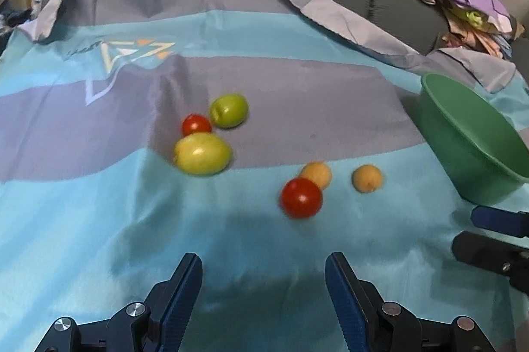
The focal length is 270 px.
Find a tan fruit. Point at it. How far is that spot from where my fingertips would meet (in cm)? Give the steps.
Where the fingertips would meet: at (266, 258), depth ≈ 13.1 cm
Tan fruit: at (316, 175), depth ≈ 21.1 cm
Forward = object depth − fingertip depth = 21.1 − 13.1 = 8.0 cm
Right of the fingertips ≈ 4.0 cm
Down from the fingertips ≈ -4.6 cm
Distance = √(forward² + right² + down²) = √(8.0² + 4.0² + (-4.6)²) = 10.1 cm
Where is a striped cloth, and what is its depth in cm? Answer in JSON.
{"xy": [52, 238], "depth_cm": 14.7}
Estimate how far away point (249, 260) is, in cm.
16.1
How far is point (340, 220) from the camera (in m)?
0.208
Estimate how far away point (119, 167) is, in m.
0.182
